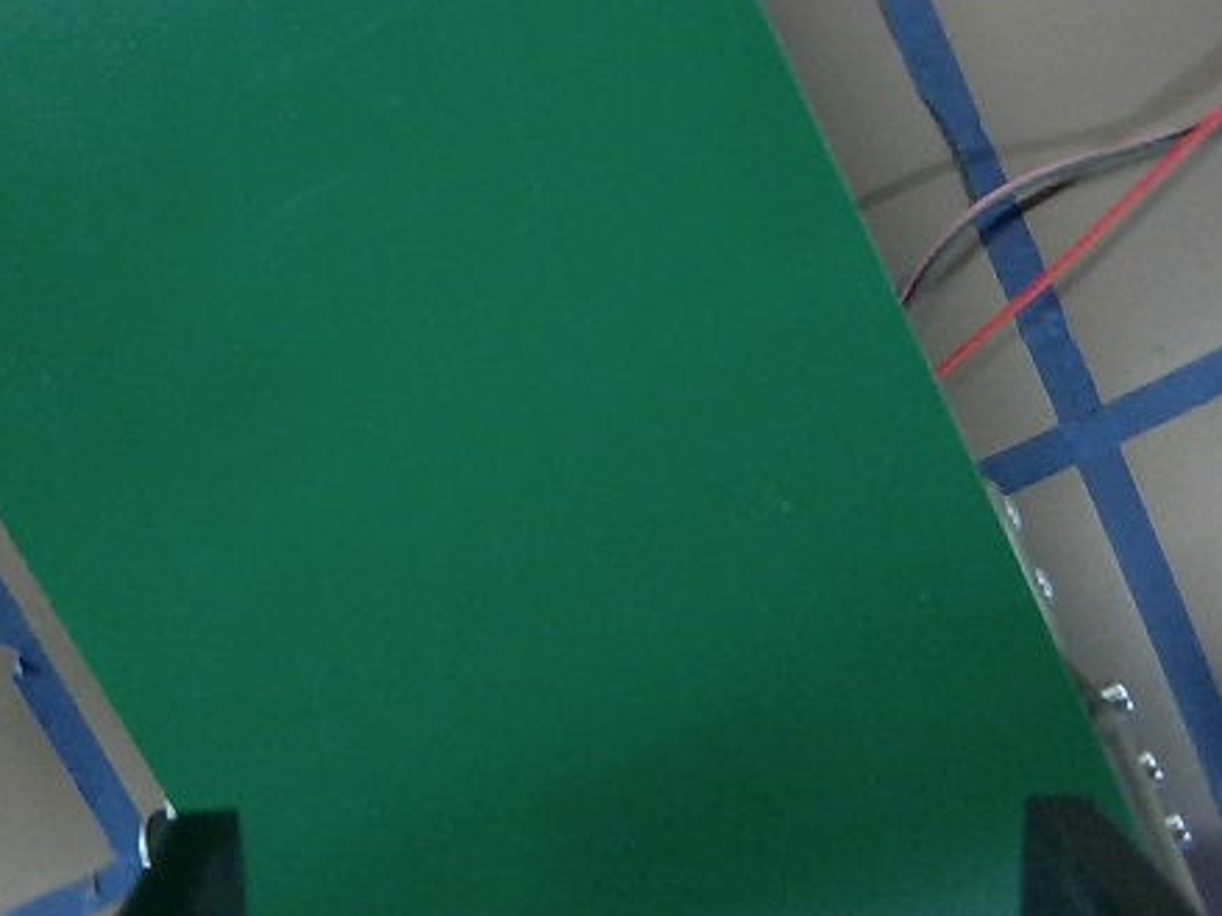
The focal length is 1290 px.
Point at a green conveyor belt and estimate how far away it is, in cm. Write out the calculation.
Position in the image: (279, 90)
Edge pixels: (6, 522), (816, 137)
Span in pixels = sqrt((816 - 6)^2 + (522 - 137)^2) = 897 px
True span: about 14.6 cm
Depth = focal length * true span / span in pixels = 1290 * 14.6 / 897 = 21.0 cm
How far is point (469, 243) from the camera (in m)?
0.208
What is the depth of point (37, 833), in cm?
30.8
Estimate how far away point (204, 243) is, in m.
0.208
